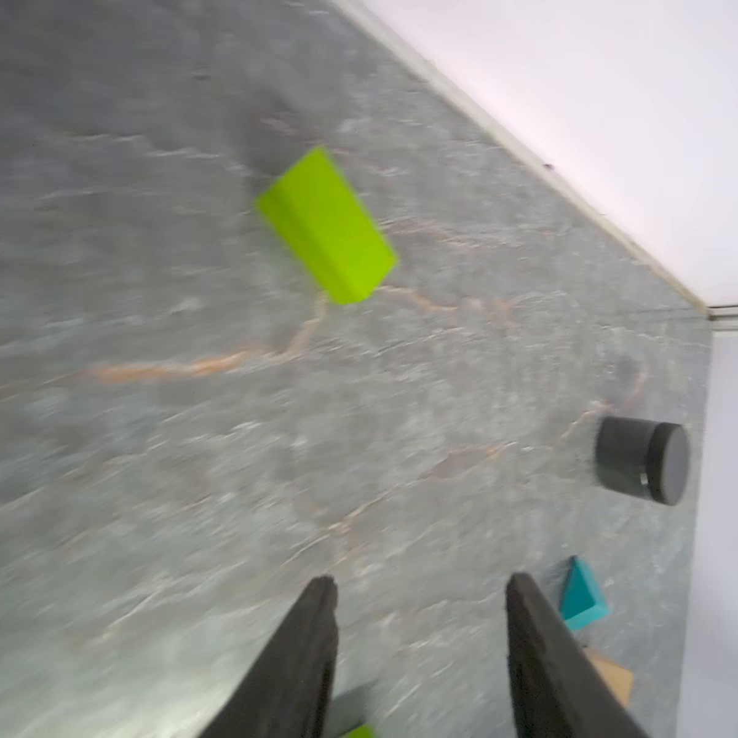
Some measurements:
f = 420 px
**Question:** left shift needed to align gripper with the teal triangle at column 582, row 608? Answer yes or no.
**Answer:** no

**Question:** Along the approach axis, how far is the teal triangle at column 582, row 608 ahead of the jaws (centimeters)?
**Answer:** 16.3 cm.

